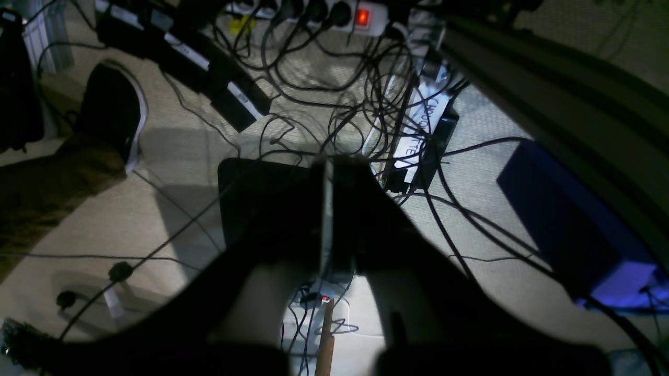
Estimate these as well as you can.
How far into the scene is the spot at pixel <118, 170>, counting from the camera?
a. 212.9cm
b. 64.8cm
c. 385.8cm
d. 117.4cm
b.
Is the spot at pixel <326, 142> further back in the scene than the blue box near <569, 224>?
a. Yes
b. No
a.
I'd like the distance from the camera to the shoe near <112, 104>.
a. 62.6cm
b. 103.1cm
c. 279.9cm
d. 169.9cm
a.
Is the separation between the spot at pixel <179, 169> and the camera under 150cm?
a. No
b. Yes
b.
